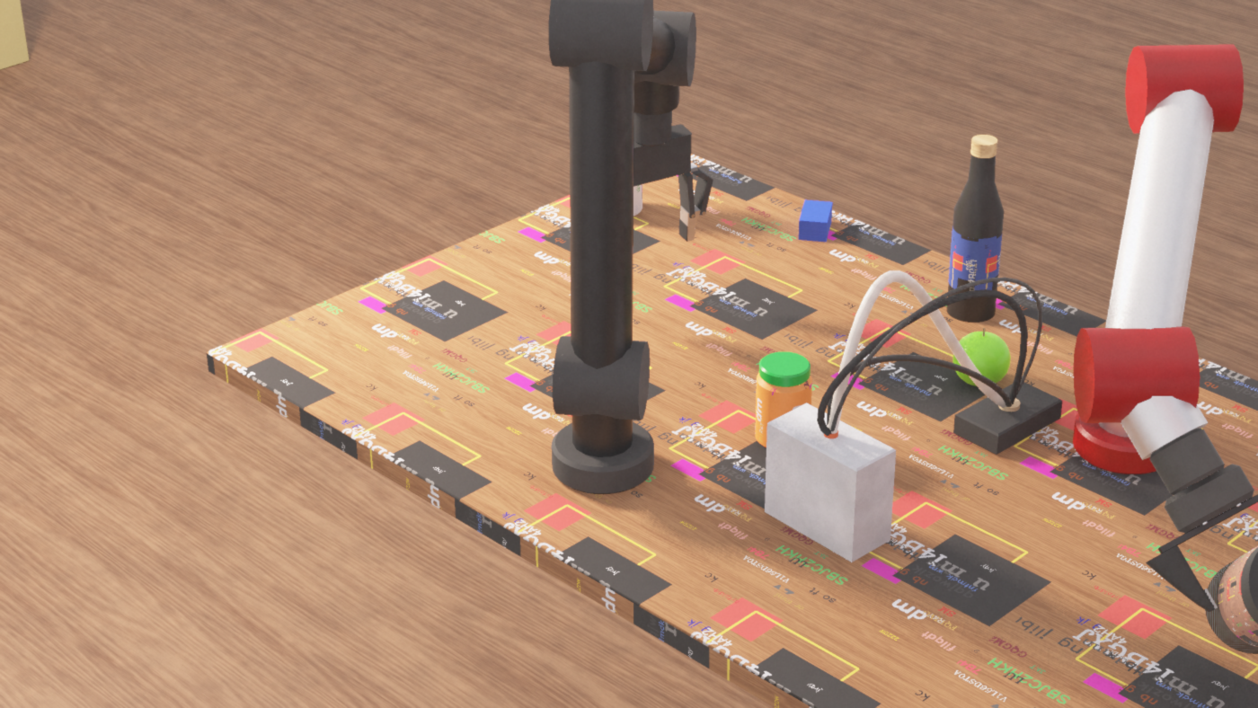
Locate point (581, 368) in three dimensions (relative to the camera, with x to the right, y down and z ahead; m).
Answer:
(-0.050, 0.016, 2.321)

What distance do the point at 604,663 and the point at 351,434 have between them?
1.059 meters

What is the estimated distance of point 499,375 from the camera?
2.594 metres

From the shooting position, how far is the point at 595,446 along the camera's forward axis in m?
2.366

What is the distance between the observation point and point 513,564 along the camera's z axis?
365.9 cm

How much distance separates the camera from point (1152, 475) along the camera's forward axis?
2.397 meters

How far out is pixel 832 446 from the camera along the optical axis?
2.238 m

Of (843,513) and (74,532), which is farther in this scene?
(74,532)

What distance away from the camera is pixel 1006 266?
180.12 inches

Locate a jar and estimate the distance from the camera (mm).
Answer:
(781, 388), 2401 mm

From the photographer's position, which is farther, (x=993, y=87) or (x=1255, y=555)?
(x=993, y=87)

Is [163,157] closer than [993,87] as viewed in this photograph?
Yes

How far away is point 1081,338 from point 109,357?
2.671 meters

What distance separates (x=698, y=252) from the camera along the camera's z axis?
2866 mm

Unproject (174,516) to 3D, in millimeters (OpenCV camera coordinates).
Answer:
(-782, 279, 3791)

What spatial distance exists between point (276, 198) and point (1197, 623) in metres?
3.089

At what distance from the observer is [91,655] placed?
3.453 meters

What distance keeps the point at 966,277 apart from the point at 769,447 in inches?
19.55
